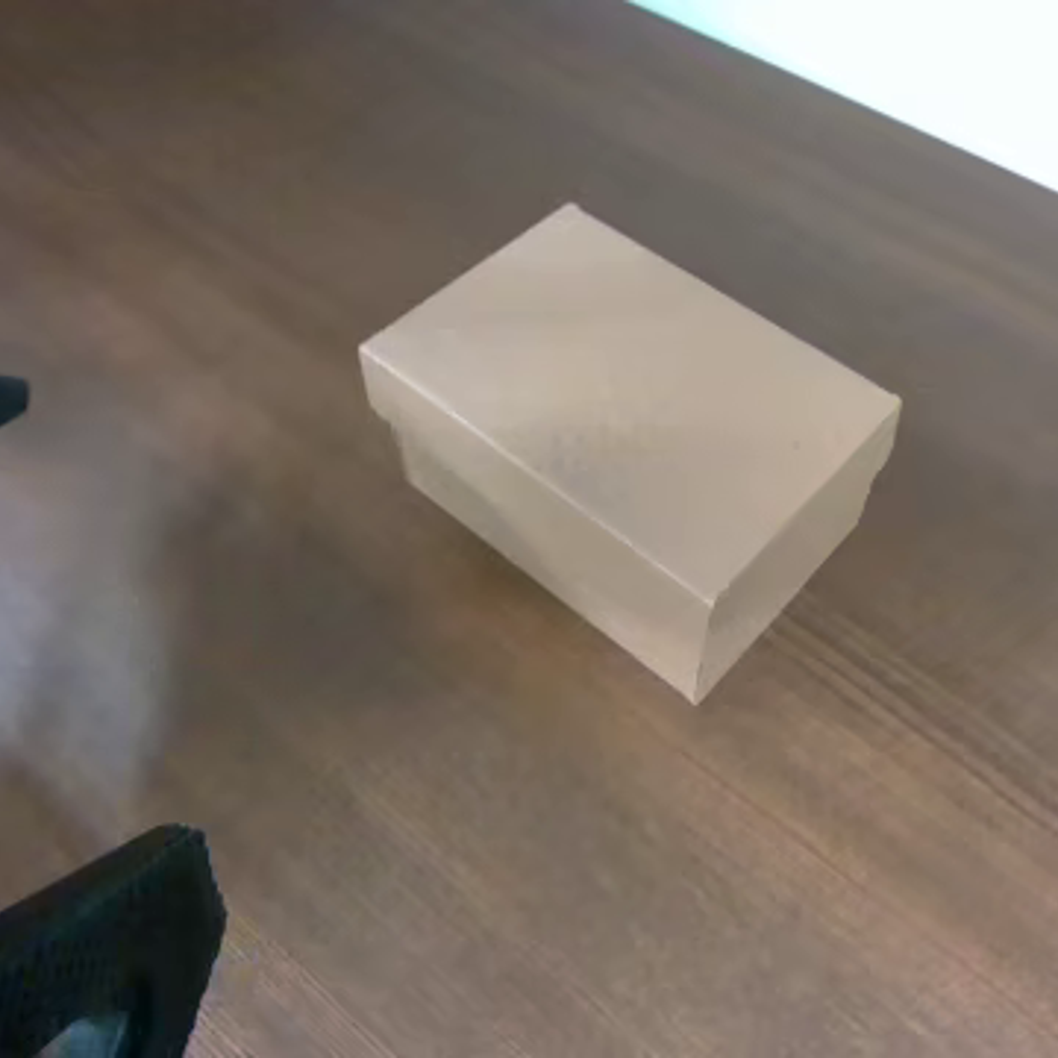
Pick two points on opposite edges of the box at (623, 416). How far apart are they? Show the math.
Physical span ≈ 15.7 cm
Opposite edges: (513, 559), (719, 294)
Span in the image = √((719 - 513)² + (559 - 294)²) = 336 px
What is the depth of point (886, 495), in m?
0.51
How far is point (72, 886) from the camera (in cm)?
7.6
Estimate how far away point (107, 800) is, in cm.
40.3
